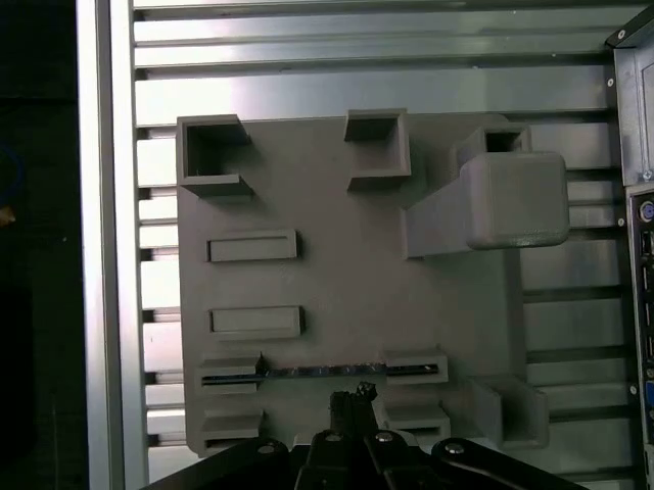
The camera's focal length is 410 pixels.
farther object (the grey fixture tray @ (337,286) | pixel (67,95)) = pixel (67,95)
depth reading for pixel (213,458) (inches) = 4.4
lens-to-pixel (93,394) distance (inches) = 10.1
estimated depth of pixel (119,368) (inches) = 10.3
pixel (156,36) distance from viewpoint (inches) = 10.5
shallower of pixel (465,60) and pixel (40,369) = pixel (465,60)
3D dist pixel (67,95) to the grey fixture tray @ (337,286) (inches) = 44.9
